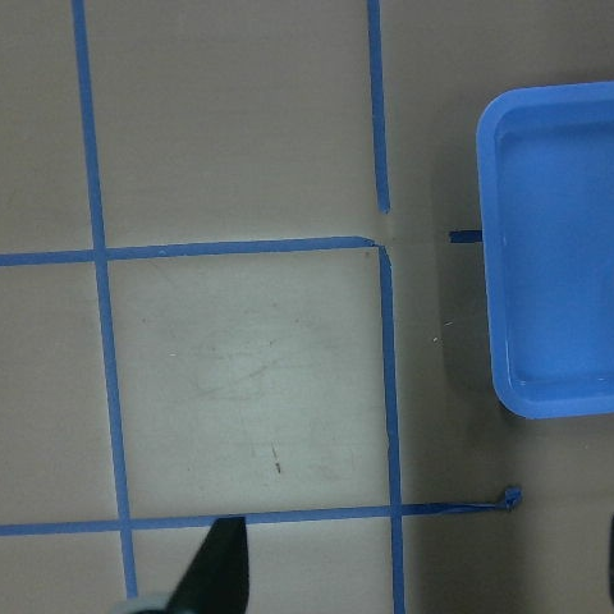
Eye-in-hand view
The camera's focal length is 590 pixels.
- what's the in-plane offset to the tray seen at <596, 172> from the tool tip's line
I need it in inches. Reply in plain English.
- Needs 6.5 inches to the right and 5.4 inches up to point at the tray seen at <596, 172>.
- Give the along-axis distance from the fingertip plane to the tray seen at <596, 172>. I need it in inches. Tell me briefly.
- Estimated 14.1 inches.
